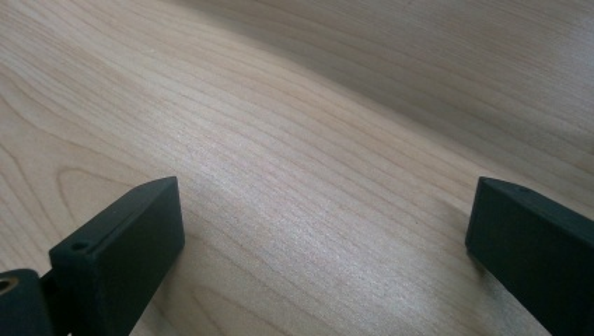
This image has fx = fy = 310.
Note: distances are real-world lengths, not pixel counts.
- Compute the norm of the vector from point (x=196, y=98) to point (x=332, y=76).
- Around 3.0 in, point to point.
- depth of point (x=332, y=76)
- I'd say 6.7 in.
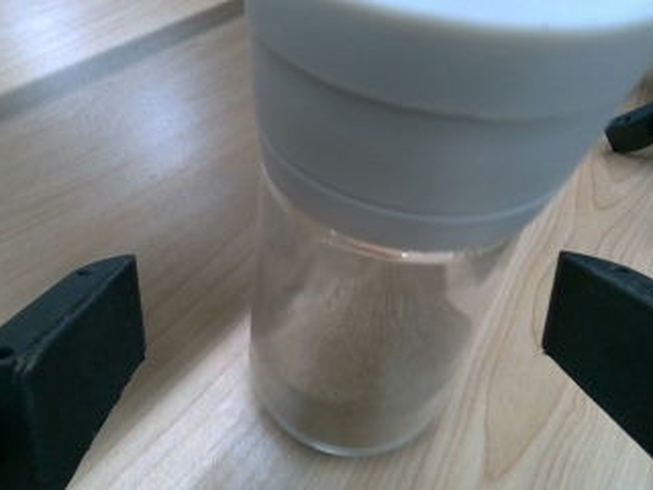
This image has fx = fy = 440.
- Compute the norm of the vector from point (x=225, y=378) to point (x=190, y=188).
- Around 4.2 in, point to point.
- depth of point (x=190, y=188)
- I'd say 9.0 in.
